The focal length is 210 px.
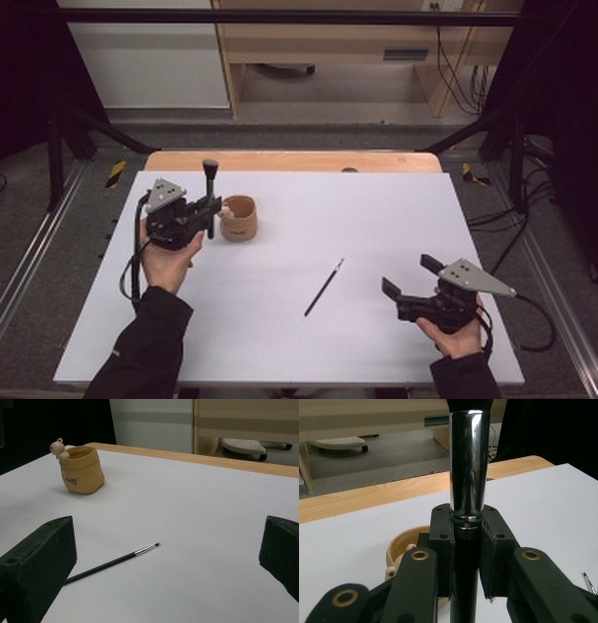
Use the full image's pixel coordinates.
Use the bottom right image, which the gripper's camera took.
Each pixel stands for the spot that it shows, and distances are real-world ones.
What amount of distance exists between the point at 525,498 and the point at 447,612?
297 mm

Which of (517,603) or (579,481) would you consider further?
(579,481)

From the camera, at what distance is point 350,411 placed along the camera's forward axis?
3.916ft

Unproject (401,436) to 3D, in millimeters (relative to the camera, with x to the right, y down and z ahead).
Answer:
(-479, -758, 2140)

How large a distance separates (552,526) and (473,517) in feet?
1.14

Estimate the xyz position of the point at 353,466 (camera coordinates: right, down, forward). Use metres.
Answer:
(-0.727, -0.341, 1.612)

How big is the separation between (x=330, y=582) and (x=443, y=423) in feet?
4.74

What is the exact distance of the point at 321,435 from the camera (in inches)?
47.31

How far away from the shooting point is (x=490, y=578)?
3.16 inches

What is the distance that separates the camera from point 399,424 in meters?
1.38

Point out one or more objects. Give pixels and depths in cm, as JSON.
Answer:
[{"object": "makeup brush", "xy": [468, 465], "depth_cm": 8.4}]

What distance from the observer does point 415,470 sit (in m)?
1.66

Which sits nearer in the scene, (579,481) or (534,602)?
(534,602)

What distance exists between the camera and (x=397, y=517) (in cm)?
36.8

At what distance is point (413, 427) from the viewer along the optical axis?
1.43 m

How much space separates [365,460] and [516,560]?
1.82 metres

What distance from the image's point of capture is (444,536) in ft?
0.27

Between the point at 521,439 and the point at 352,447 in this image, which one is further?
the point at 352,447
